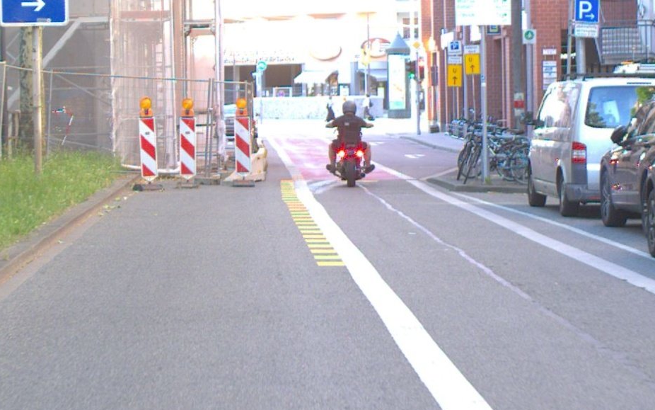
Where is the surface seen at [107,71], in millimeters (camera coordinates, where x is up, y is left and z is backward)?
(3193, 5299, -58146)

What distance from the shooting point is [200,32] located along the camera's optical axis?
5955 centimetres

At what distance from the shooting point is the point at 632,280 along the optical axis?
21023mm

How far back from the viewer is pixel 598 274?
2204cm

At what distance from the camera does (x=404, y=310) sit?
18142mm

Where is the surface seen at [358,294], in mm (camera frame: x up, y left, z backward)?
(-712, -250, -19648)

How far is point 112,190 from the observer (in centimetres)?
3643

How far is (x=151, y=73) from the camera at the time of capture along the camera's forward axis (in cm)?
4855

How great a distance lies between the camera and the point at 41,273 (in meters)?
21.5

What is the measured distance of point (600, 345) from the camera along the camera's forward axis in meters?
15.7

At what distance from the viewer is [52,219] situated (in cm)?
2658
